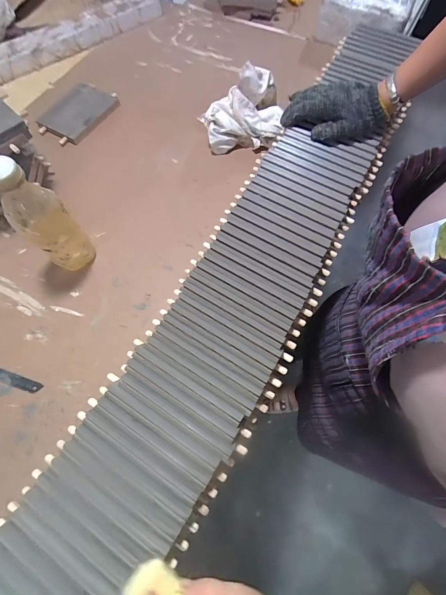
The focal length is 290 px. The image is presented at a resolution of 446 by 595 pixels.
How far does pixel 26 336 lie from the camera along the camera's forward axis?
0.478 metres

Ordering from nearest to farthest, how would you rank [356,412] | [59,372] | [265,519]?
[356,412]
[59,372]
[265,519]

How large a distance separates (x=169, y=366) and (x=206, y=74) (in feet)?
2.699

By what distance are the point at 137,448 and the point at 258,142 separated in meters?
0.605

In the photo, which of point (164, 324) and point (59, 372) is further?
point (59, 372)

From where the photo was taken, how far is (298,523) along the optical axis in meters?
1.119

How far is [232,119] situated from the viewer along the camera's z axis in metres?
0.594

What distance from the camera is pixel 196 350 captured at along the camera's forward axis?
36.4cm

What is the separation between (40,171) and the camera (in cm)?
59.4

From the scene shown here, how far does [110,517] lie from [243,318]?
10.16 inches

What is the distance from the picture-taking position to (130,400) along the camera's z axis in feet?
1.110

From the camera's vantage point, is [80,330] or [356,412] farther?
[80,330]

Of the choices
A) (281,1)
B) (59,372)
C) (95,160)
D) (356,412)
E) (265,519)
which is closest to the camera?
(356,412)

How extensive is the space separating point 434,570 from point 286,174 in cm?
146.7

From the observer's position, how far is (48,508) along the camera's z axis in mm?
305

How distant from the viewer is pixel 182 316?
380mm

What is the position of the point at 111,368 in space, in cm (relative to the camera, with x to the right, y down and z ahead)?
(-17.4, 11.1, 45.4)

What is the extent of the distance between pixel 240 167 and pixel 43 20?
900 mm

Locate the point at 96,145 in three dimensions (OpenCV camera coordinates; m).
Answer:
(-0.297, -0.358, 0.680)

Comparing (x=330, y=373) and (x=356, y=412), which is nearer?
(x=356, y=412)

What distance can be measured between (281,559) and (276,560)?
0.058 ft

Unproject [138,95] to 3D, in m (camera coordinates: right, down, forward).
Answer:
(-0.213, -0.510, 0.729)

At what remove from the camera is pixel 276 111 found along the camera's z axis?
1.973ft
